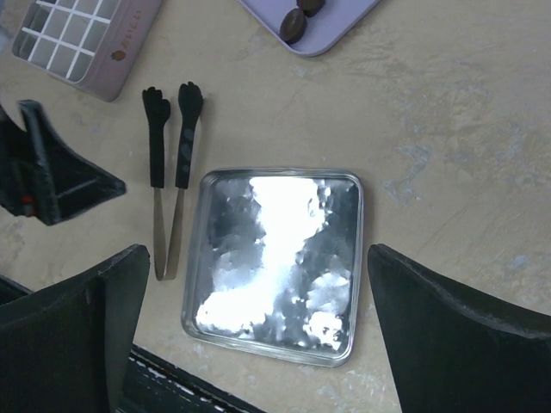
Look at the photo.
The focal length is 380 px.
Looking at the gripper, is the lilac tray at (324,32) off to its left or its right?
right
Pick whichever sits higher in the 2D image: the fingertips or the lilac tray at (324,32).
the lilac tray at (324,32)
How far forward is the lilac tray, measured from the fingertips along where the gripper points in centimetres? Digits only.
32.5
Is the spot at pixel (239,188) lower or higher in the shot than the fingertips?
higher
